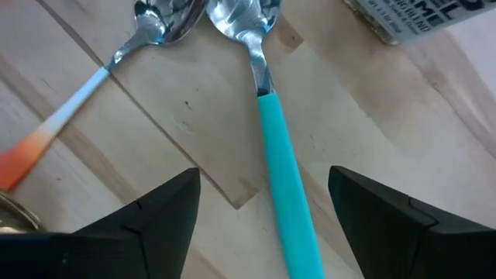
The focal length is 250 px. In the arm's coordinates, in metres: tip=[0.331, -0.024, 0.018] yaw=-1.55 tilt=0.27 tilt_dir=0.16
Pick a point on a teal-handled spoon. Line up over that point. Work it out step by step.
Teal-handled spoon: pixel (279, 170)
Spot straight below the gripper: (268, 171)
Offset right in the image ≈ 0.005 m
Offset up in the image ≈ 0.000 m
Image right, in the arm's axes = (cos(yaw), sin(yaw)) = (cos(-1.55), sin(-1.55)) = (0.021, -1.000)
Image up, in the arm's axes = (-sin(yaw), cos(yaw)) = (1.000, 0.021)
Move = offset right × image right + offset up × image up = 0.005 × (0.021, -1.000) + 0.000 × (1.000, 0.021) = (0.000, -0.005) m
Goal = tip + move = (0.331, -0.024) + (0.000, -0.005) = (0.331, -0.029) m
Length of the move = √(0.000² + (-0.005)²) = 0.005 m
Lined up already (within 0.02 m)? 0.005 < 0.02, so yes
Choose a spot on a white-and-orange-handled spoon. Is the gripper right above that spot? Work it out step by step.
White-and-orange-handled spoon: pixel (93, 81)
Spot straight below the gripper: (268, 171)
Offset right in the image ≈ -0.091 m
Offset up in the image ≈ 0.046 m
Image right, in the arm's axes = (cos(yaw), sin(yaw)) = (cos(-1.55), sin(-1.55)) = (0.021, -1.000)
Image up, in the arm's axes = (-sin(yaw), cos(yaw)) = (1.000, 0.021)
Move = offset right × image right + offset up × image up = -0.091 × (0.021, -1.000) + 0.046 × (1.000, 0.021) = (0.044, 0.092) m
Goal = tip + move = (0.331, -0.024) + (0.044, 0.092) = (0.375, 0.068) m
Length of the move = √(0.044² + 0.092²) = 0.102 m
Lined up (within 0.02 m)? 0.102 ≥ 0.02, so no
